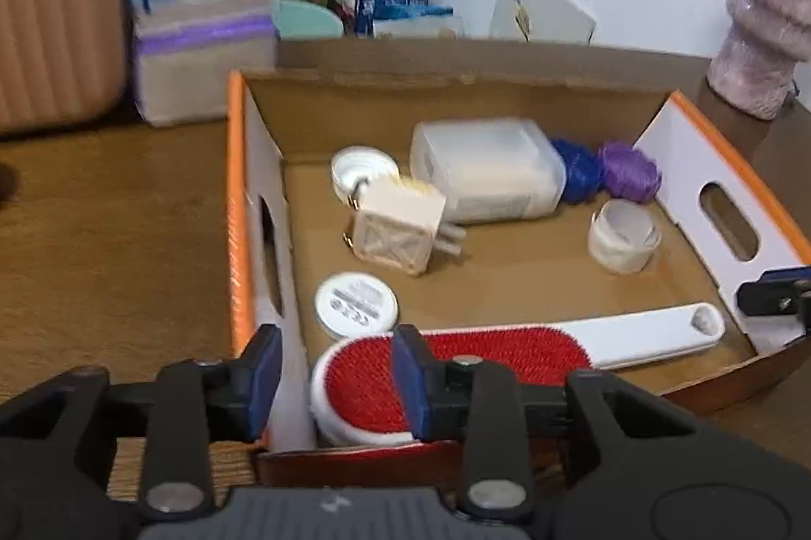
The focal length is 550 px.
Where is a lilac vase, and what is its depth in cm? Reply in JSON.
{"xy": [780, 20], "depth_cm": 43.6}
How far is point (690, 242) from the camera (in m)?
0.338
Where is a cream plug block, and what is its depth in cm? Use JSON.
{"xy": [401, 230], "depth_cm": 28.0}
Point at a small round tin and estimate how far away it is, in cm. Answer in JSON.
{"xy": [356, 304], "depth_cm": 27.0}
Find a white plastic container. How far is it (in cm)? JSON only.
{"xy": [489, 168], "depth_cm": 31.6}
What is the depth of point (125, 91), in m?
0.369
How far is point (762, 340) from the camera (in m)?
0.260
